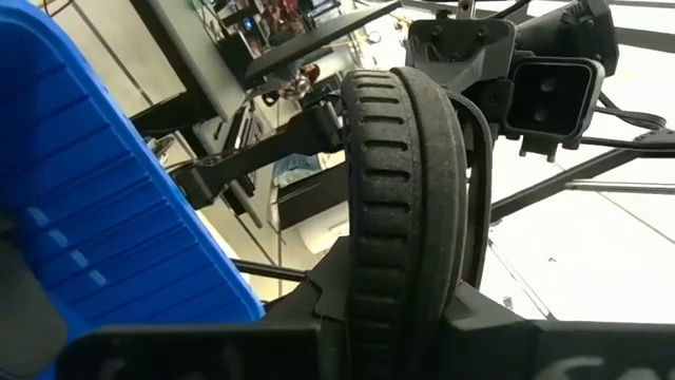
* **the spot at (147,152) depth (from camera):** 37 centimetres
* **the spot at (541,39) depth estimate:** 26 centimetres
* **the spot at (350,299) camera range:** 7 centimetres
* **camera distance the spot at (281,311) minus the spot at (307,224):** -391 centimetres
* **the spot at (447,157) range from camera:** 6 centimetres
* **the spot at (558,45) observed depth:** 25 centimetres
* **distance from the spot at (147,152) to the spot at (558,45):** 39 centimetres
